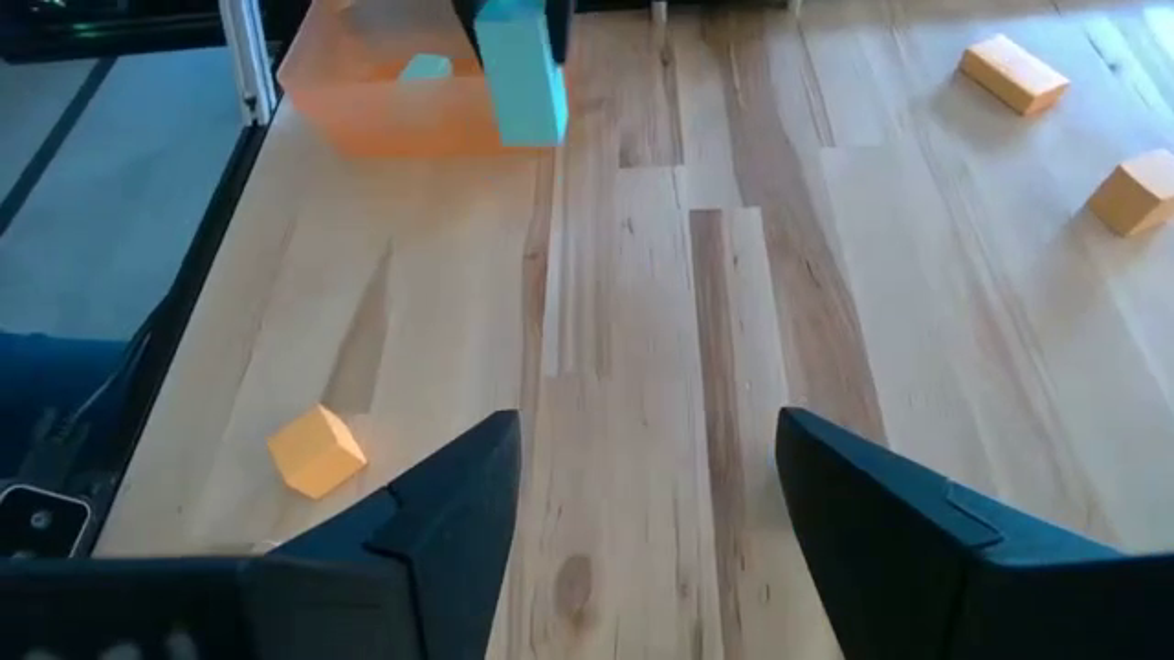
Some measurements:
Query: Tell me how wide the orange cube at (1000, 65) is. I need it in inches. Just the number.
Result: 1.4
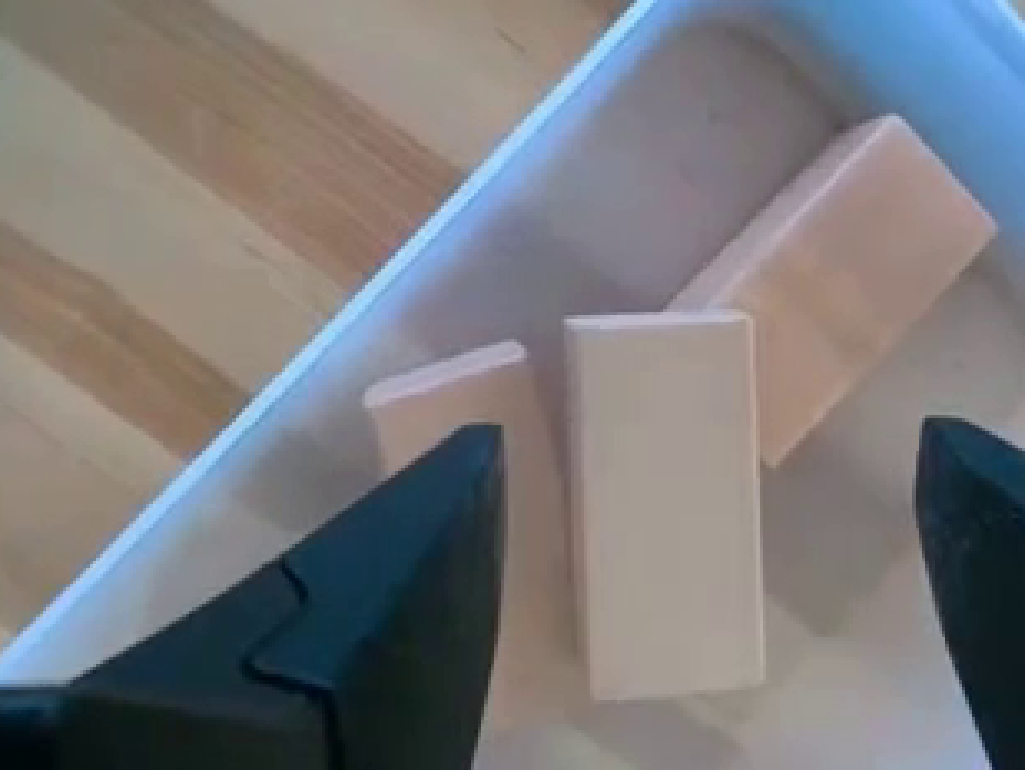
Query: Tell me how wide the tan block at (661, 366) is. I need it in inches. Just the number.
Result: 1.2
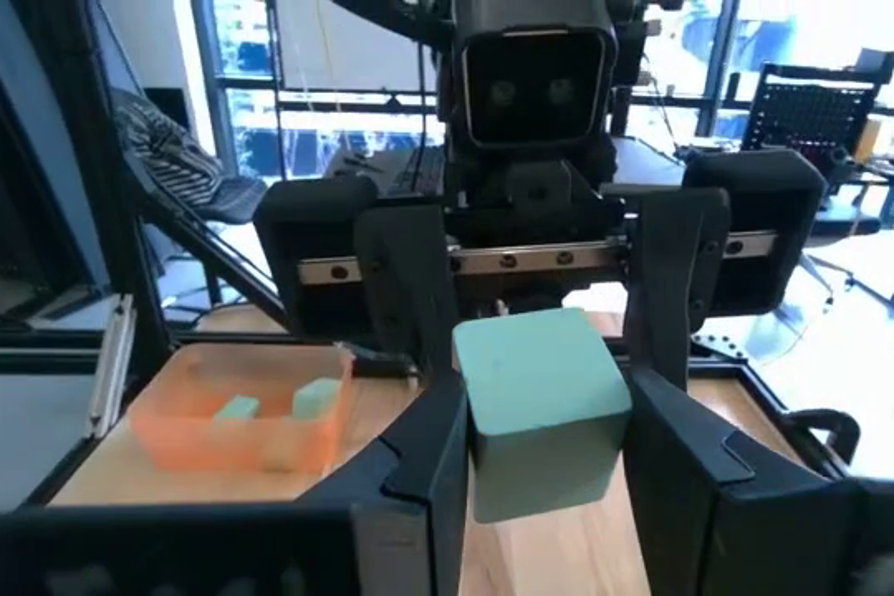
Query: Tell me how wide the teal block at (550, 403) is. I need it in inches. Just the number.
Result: 1.1
